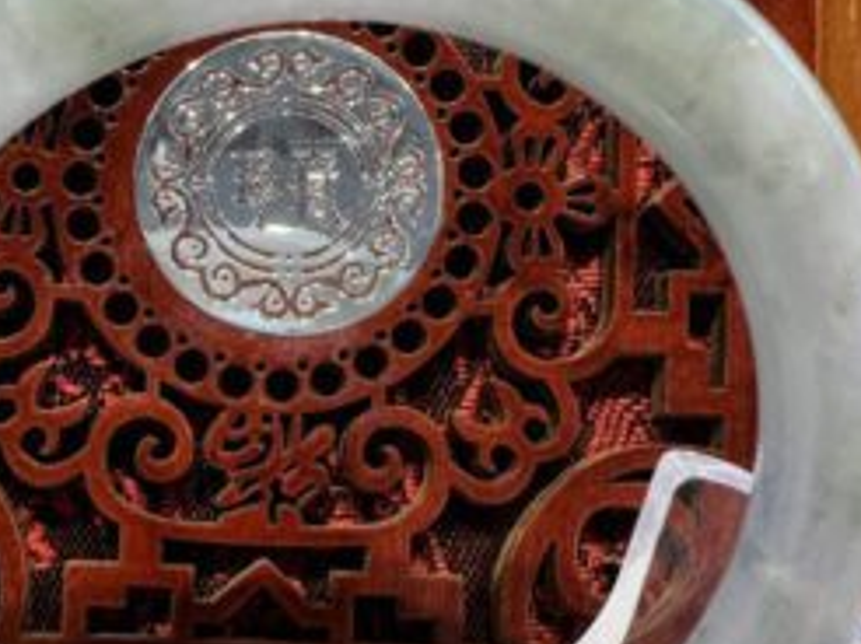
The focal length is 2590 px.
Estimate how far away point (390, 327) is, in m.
0.20
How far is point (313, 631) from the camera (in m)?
0.21
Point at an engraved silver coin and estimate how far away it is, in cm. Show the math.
Position in the image: (288, 183)
Endpoints: (141, 138), (435, 229)
Size in pixels = √((435 − 141)² + (229 − 138)²) = 308 px
Physical size ≈ 2.4 cm
Distance from the camera = focal length × physical size ÷ size in pixels = 2590 × 2.4 ÷ 308 = 20.2 cm
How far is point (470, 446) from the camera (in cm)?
20.7
